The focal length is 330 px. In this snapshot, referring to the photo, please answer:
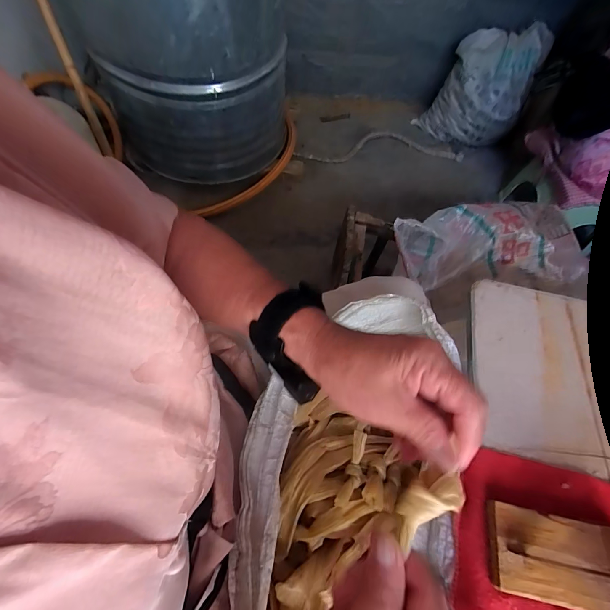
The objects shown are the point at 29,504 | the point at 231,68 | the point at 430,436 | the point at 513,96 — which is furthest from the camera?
the point at 513,96

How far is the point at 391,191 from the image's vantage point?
1243 millimetres

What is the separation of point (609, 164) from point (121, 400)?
1.086 m

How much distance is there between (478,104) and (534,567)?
1364 millimetres

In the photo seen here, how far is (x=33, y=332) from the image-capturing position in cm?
13.1

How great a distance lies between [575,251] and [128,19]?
1005 mm

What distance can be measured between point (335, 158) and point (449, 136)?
1.525 feet

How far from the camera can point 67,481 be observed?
140 millimetres

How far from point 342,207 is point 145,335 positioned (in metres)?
1.100

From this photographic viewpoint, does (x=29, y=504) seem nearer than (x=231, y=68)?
Yes

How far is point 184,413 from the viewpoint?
0.180 m

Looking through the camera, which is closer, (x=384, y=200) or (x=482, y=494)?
(x=482, y=494)

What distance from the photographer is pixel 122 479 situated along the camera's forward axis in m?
0.156

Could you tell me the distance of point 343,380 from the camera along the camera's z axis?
8.20 inches

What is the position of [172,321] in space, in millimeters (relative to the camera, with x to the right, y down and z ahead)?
(-70, 9, 172)

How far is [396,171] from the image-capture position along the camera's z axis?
1.268 m

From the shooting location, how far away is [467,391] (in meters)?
0.190

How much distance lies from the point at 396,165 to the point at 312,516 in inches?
49.78

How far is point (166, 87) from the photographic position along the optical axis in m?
0.816

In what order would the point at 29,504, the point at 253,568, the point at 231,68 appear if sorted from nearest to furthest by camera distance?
the point at 29,504, the point at 253,568, the point at 231,68

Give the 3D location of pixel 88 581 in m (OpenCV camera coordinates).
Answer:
(-0.091, 0.117, 0.137)

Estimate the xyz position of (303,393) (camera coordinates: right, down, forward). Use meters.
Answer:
(-0.001, 0.078, 0.286)

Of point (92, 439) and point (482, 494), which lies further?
point (482, 494)
